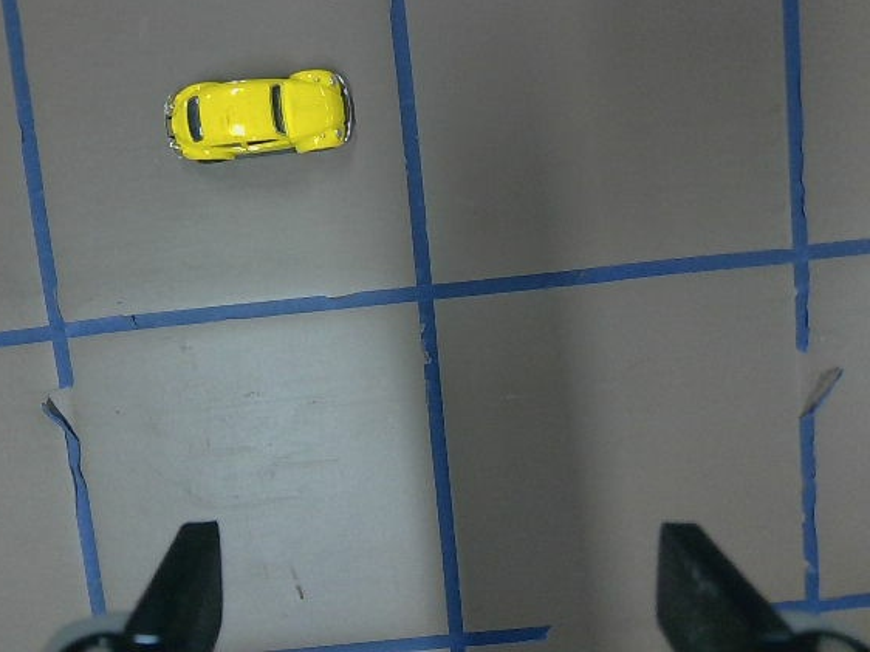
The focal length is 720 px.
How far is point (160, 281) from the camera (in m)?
0.466
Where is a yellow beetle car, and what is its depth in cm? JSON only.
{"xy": [217, 121], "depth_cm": 42.6}
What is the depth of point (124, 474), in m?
0.479
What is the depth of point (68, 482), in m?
0.480
